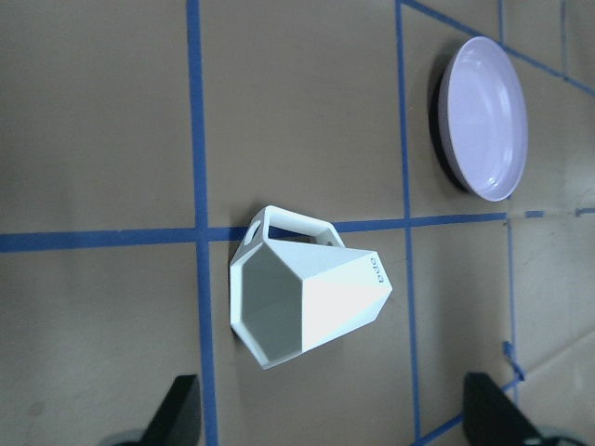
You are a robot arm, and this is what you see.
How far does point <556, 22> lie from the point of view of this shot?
0.694 m

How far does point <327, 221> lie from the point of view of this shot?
0.375 m

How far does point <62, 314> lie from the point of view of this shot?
0.245 m

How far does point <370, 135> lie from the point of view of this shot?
0.411 m

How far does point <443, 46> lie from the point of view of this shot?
0.490 m

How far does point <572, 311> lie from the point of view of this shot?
0.722 m

